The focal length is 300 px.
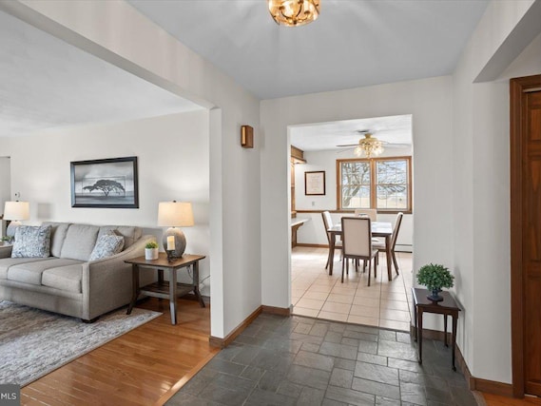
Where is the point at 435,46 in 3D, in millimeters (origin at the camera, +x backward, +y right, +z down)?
(-2277, 1204, -1145)

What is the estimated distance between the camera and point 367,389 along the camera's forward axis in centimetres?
213

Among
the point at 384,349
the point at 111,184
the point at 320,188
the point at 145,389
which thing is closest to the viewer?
the point at 145,389

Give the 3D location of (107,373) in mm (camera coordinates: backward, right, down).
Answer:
(-2255, -1230, 1285)

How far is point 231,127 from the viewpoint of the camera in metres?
2.81

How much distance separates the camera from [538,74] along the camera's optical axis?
1934mm

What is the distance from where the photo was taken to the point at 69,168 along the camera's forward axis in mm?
4799

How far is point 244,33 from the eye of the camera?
2.03 meters

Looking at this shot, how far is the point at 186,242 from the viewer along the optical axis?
3928 millimetres

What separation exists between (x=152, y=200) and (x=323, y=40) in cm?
307

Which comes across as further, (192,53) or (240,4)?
(192,53)

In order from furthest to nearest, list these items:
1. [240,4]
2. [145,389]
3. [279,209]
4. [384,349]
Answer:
[279,209], [384,349], [145,389], [240,4]

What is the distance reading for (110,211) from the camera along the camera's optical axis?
14.7 feet

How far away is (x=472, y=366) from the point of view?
2149 mm

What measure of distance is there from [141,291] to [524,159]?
3.64 meters

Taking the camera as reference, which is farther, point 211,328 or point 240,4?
point 211,328

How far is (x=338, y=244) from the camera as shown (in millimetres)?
5495

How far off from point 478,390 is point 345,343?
98 centimetres

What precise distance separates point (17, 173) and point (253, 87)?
16.3 ft

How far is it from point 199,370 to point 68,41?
229cm

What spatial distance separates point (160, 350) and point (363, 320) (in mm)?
2050

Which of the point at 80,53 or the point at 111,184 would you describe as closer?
the point at 80,53

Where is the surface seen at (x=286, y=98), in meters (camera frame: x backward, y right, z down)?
(-3.35, 0.17, -1.15)
